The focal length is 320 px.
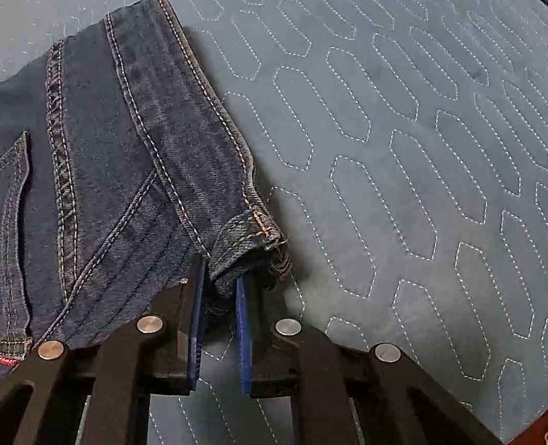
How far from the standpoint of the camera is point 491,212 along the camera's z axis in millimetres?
138

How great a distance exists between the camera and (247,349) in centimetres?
7.9

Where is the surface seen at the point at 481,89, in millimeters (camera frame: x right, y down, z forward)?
(135, -77, 158)

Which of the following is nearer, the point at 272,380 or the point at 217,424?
the point at 272,380

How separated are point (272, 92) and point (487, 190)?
0.433 ft

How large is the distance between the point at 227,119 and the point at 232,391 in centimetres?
12.7

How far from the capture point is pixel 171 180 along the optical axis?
5.40 inches

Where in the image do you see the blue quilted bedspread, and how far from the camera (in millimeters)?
[403,133], 155 millimeters

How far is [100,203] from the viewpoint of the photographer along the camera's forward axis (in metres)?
0.139

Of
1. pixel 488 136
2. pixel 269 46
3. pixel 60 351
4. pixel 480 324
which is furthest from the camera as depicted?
pixel 269 46

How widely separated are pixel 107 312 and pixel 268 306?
8.3 centimetres

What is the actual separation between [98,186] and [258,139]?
0.086 metres

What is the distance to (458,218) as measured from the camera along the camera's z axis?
140 millimetres

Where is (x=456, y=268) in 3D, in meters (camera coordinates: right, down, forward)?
(0.087, 0.024, 0.133)

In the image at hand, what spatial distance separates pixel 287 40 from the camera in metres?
0.181

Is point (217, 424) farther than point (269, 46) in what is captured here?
No

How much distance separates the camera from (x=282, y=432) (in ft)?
0.398

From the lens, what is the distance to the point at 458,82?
0.161m

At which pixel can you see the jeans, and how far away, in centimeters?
(56,195), 14.1 centimeters
